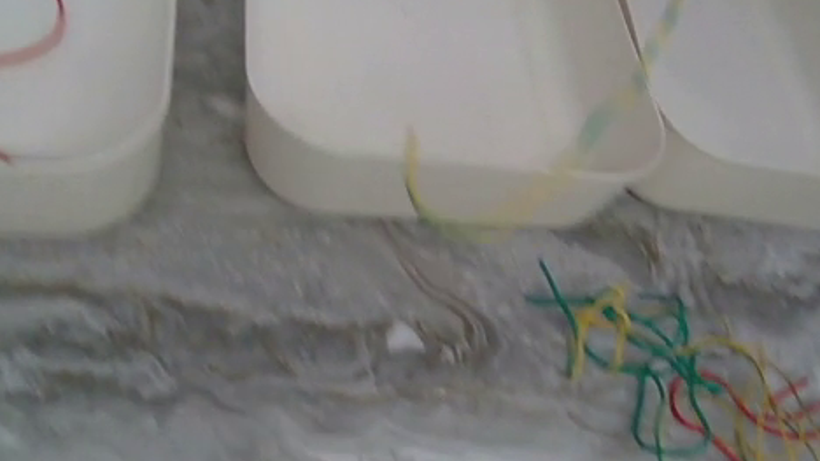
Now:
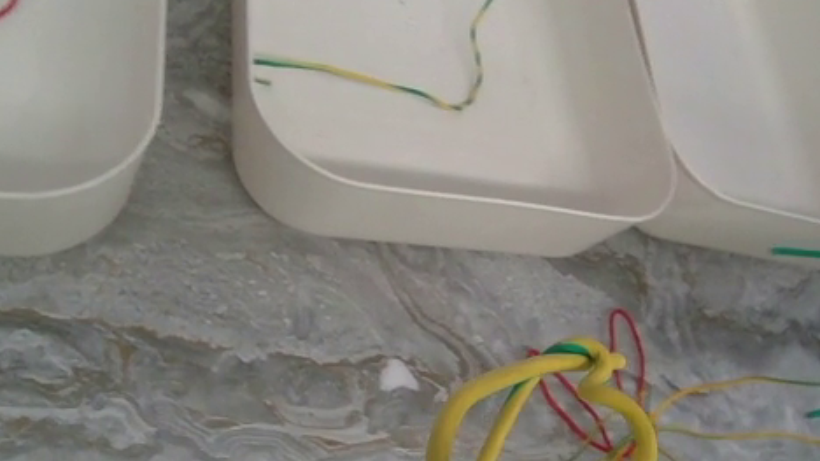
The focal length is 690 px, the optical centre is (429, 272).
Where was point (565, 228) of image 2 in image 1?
[555, 192]
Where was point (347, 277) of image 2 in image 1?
[355, 251]
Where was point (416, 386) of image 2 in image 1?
[422, 347]
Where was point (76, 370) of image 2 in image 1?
[110, 332]
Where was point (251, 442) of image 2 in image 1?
[265, 394]
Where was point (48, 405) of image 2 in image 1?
[86, 361]
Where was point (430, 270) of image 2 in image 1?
[435, 244]
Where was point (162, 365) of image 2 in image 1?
[185, 328]
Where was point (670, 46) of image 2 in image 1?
[677, 34]
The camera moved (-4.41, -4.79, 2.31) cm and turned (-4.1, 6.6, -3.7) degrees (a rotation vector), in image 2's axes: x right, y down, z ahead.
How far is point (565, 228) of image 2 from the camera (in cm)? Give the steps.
Same point in image 1: (555, 192)
Lens distortion: small
With the camera's turn undone = (555, 192) rotated by (4.1, -6.6, 3.7) degrees = (482, 149)
Parallax in x = 482 - 565 = -83 px
Pixels from centre = 482 - 429 = 53 px
Depth = (focal length * move right - pixels from centre * move ahead) / parallax = (690 * (-4.41) - 53 * 2.31) / (-83) = (-3042.9 - 122.43) / (-83) = -3165.33 / (-83) = 38.1 cm
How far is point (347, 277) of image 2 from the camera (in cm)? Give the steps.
Same point in image 1: (355, 251)
Lens distortion: small
With the camera's turn undone = (355, 251) rotated by (4.1, -6.6, 3.7) degrees = (276, 193)
Parallax in y = 193 - 277 = -84 px
Pixels from centre = 193 - 272 = -79 px
Depth = (focal length * move down - pixels from centre * move ahead) / parallax = (690 * (-4.79) - (-79) * 2.31) / (-84) = (-3305.1 - (-182.49)) / (-84) = -3122.61 / (-84) = 37.2 cm
